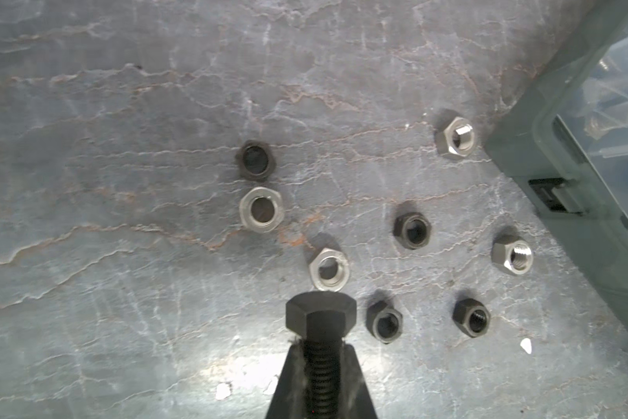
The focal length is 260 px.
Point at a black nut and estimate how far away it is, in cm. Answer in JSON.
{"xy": [471, 317], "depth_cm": 18.4}
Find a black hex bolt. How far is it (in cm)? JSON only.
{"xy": [322, 314], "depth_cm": 9.0}
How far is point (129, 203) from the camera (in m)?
0.14
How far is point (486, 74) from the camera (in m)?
0.19
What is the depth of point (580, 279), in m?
0.21
